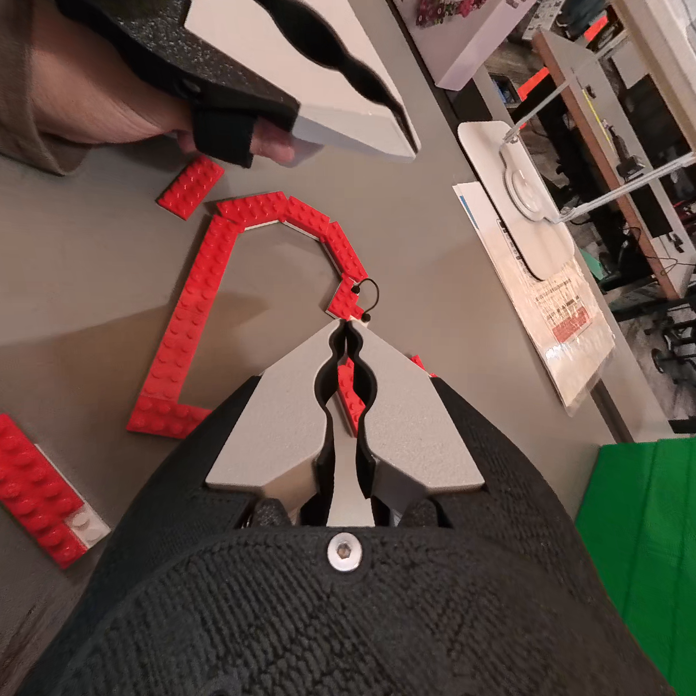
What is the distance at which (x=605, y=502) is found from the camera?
28.8 cm

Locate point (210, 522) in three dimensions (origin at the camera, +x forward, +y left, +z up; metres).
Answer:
(0.058, 0.027, -0.034)

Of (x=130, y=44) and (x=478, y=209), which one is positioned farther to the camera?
(x=478, y=209)

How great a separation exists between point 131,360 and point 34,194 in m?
0.093

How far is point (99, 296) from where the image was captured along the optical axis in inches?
5.77

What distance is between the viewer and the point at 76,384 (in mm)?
134

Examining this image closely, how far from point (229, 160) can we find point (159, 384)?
114 mm

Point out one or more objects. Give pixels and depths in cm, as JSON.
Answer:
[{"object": "loose red plate", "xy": [190, 187], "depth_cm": 18.1}, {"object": "laminated sheet", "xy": [558, 301], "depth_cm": 38.9}, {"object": "green bin", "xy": [641, 547], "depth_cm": 23.6}]

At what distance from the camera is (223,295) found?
0.581 feet

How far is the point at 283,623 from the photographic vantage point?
1.67 inches

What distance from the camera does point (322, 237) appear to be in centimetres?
21.6

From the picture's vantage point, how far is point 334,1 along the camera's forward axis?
0.118m

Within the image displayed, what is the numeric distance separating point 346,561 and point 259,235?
0.195 meters

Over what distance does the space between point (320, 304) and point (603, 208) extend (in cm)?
167.9

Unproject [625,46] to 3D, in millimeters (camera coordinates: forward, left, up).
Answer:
(2968, -2794, 3036)

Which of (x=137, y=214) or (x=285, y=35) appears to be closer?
(x=285, y=35)

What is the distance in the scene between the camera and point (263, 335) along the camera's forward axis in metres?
0.184

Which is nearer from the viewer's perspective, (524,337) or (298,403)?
(298,403)
